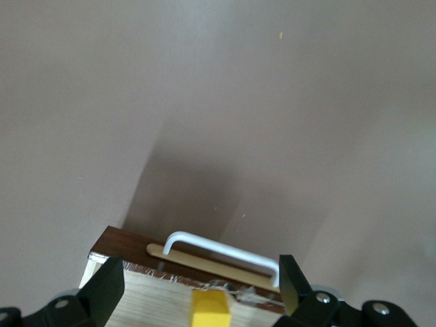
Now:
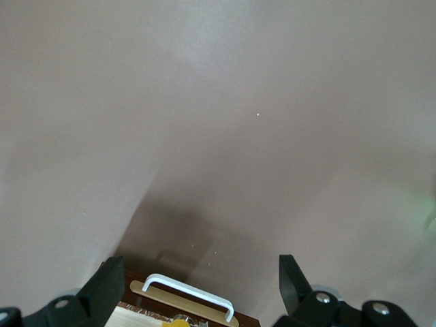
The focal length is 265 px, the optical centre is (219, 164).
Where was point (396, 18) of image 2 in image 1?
out of view
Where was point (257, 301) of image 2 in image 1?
hidden
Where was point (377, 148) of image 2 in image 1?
[424, 69]
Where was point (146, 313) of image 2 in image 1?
[172, 278]
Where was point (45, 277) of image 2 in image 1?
[41, 265]
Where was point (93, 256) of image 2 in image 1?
[97, 233]
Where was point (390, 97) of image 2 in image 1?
out of view
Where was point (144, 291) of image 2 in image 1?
[165, 254]
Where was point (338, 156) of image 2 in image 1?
[379, 82]
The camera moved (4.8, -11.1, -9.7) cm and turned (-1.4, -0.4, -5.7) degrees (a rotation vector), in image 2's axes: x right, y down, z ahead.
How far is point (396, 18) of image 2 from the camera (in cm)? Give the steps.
Match in image 1: out of view, so can't triangulate
Depth ≈ 49.3 cm
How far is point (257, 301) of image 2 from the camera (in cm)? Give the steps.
Match in image 1: hidden, so can't triangulate
Depth ≈ 64.0 cm
